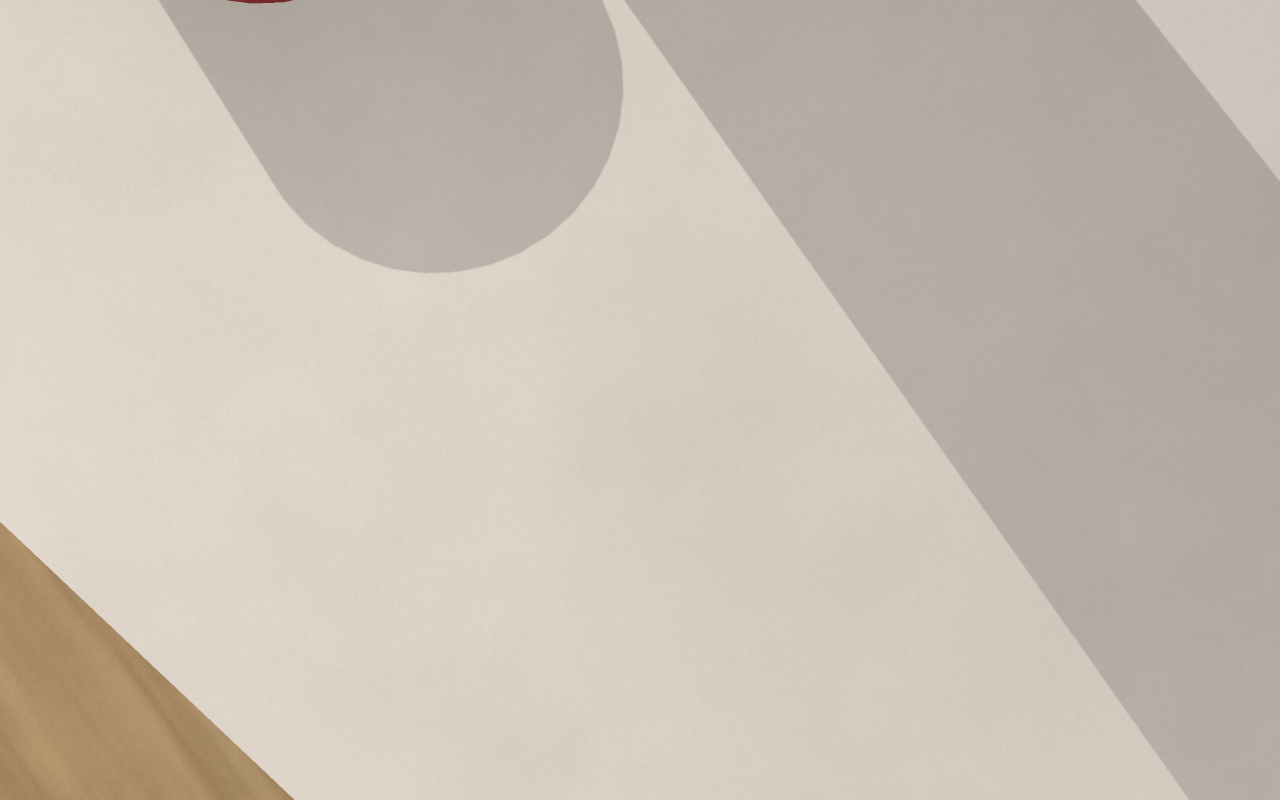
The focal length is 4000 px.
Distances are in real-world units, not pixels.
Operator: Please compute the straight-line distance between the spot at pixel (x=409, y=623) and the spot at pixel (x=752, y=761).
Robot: ~6.0 centimeters
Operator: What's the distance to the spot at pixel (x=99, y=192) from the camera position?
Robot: ~65.7 centimeters
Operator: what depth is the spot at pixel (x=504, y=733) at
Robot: ~64.8 centimeters
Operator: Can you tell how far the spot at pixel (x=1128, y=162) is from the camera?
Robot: ~65.7 centimeters
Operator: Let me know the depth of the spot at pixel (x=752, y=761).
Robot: ~64.7 centimeters
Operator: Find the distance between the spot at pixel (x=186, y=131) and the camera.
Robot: ~65.8 centimeters
